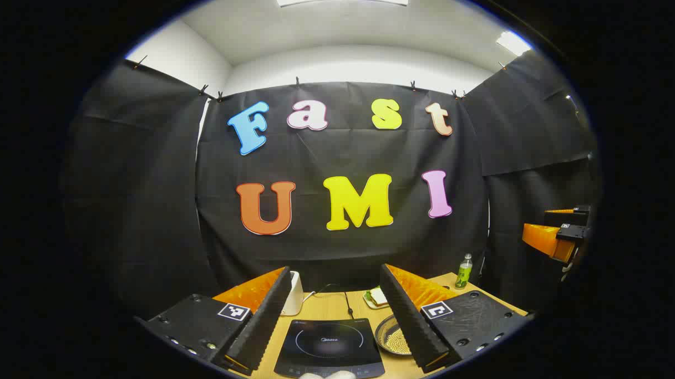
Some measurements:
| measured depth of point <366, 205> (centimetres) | 81.7 |
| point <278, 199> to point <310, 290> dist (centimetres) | 55.2 |
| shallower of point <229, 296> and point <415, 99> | point <229, 296> |
